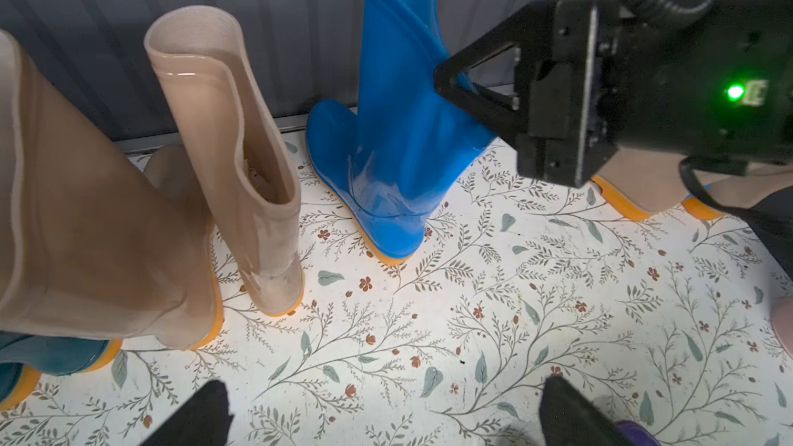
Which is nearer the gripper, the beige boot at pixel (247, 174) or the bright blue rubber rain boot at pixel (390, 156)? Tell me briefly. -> The beige boot.
